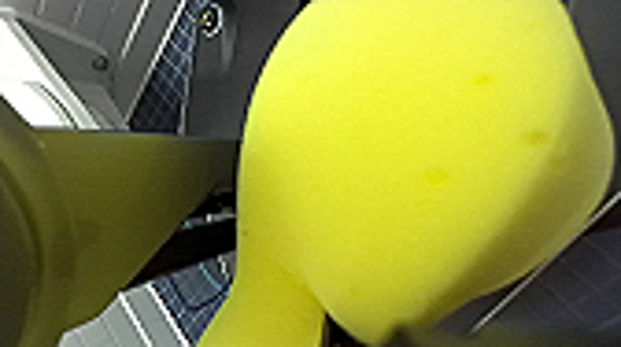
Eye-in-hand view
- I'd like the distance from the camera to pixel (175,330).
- 1061 mm
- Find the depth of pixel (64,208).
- 97 mm
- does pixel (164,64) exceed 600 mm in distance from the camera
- Yes
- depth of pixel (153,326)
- 1025 mm
